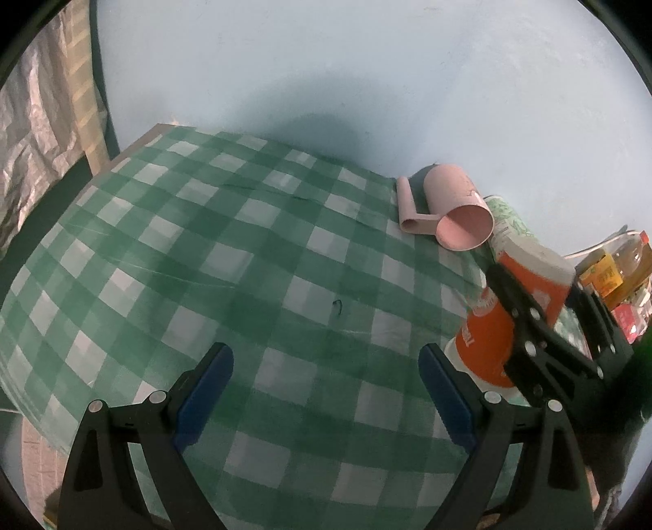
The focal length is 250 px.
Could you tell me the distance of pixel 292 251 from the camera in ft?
0.680

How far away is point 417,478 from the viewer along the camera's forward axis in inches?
5.14

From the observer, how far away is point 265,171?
0.836 ft

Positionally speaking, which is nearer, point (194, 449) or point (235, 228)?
point (194, 449)

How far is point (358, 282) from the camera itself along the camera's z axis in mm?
210

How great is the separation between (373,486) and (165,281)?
209mm

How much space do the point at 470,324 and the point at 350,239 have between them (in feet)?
0.429

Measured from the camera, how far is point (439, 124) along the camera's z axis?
248 mm

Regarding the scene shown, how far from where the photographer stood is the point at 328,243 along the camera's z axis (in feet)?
0.734

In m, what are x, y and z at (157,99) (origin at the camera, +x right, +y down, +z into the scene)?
(-0.247, -0.259, 0.240)

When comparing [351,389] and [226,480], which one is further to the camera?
[351,389]

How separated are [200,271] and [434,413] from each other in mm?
213

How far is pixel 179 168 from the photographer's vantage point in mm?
224

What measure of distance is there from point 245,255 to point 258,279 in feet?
0.081

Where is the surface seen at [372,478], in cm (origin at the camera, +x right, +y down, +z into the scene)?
(3.3, 13.8, 12.6)

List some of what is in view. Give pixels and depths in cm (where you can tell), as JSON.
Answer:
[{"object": "pink mug", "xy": [452, 212]}, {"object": "green checked table", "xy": [204, 253], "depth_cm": 18.2}, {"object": "green paper cup", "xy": [509, 224], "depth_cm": 25.1}]

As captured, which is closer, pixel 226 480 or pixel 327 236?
pixel 226 480

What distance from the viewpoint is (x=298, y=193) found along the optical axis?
0.249 meters
